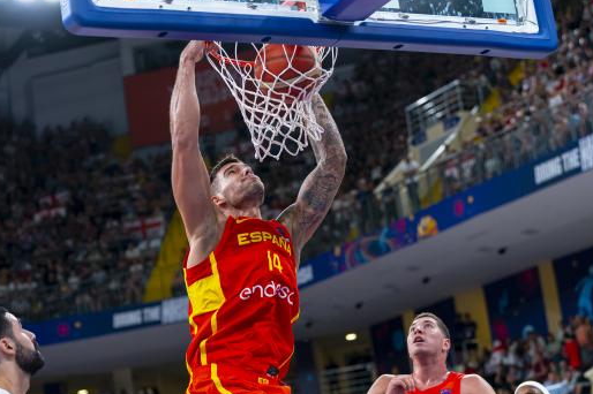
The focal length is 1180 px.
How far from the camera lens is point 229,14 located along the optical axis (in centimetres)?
529

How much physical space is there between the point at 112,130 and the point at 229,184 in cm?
2785

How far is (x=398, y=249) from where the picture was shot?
70.3ft

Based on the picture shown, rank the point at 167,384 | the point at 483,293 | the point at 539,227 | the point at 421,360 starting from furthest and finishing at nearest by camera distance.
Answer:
1. the point at 167,384
2. the point at 483,293
3. the point at 539,227
4. the point at 421,360

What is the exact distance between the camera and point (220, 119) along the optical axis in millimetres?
31625

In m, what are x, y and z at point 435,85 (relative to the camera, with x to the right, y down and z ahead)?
(3.20, -2.56, 27.27)

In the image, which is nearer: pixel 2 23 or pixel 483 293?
pixel 483 293

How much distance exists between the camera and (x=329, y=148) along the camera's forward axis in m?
6.42

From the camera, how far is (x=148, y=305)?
24896mm

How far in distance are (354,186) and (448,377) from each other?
1920cm

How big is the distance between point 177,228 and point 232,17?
23.4 metres

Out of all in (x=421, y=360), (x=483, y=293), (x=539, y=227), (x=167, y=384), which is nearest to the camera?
(x=421, y=360)

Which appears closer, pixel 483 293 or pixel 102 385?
pixel 483 293

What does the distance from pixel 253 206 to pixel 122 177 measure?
24854 millimetres

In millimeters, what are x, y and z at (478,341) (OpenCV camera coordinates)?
(3927, 3129, 25548)

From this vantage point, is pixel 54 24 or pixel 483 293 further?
pixel 54 24

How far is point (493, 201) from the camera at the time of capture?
63.9 feet

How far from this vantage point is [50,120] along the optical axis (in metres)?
33.3

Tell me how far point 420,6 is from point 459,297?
21.1 metres

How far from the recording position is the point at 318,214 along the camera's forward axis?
6.19 m

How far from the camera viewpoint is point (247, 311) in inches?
212

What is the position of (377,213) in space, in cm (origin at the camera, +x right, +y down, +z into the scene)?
(149, 31, 2173)

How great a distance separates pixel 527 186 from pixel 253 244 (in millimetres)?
13864
